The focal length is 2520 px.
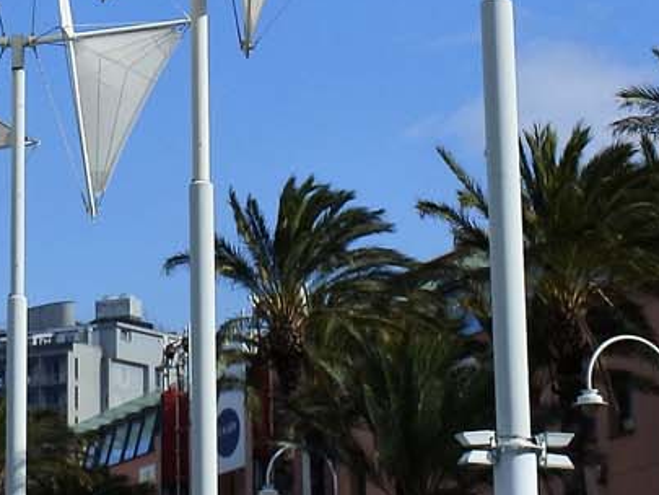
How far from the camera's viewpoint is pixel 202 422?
27.1 meters

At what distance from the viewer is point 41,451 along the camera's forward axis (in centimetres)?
6050

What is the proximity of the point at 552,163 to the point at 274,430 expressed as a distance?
6608mm

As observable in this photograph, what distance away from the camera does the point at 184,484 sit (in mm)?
54399

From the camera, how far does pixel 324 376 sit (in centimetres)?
4589

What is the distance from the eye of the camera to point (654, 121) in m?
37.1

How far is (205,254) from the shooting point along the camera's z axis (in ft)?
91.5

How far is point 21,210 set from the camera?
37230 millimetres

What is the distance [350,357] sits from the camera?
4505cm

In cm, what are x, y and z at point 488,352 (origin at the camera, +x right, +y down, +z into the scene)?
(279, 188, 4602)

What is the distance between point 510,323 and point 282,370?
863 inches

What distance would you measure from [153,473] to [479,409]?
30096 mm

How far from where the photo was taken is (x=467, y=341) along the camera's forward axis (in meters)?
45.8

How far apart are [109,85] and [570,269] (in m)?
7.73

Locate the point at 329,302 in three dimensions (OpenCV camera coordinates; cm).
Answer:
(-2, 92, 4291)

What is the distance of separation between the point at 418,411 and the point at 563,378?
4.88 meters

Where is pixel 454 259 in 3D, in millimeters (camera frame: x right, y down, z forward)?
(1989, 201, 41823)
